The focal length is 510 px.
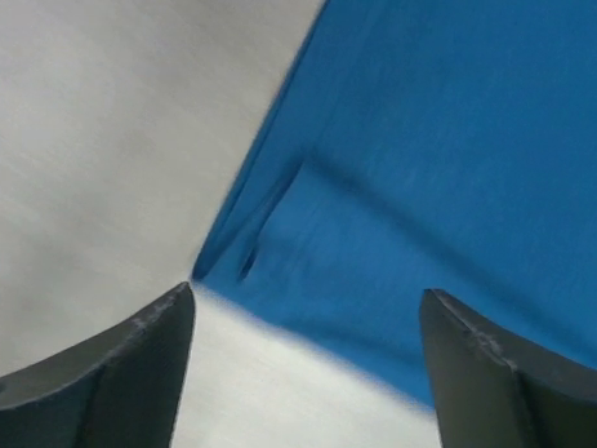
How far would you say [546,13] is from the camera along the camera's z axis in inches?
9.80

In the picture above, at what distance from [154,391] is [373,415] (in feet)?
0.84

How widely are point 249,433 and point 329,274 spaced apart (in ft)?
0.43

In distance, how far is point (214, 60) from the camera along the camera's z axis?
0.835 feet

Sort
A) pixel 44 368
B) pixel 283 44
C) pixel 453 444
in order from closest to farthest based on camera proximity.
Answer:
1. pixel 44 368
2. pixel 453 444
3. pixel 283 44

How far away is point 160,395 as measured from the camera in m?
0.12

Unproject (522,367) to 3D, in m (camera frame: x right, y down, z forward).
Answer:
(0.038, 0.024, 0.084)

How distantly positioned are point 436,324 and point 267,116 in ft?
0.55

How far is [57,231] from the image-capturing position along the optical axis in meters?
0.28

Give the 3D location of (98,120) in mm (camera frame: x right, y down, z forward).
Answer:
(-102, -52, 263)

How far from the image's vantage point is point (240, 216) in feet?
0.92

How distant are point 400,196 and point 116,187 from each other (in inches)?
6.07

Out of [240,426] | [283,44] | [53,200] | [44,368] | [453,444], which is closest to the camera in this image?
[44,368]

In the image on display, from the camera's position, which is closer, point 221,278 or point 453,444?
point 453,444

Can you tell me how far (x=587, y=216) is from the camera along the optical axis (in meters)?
0.29

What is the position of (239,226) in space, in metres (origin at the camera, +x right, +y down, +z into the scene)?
(-0.032, 0.002, 0.283)

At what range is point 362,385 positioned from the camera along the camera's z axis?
0.33 meters

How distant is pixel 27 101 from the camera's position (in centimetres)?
25.9

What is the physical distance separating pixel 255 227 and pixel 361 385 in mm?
130

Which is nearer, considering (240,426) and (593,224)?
(593,224)

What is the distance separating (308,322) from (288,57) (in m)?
0.15

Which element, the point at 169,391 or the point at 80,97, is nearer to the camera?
the point at 169,391

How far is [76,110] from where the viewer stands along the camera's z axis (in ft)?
0.86
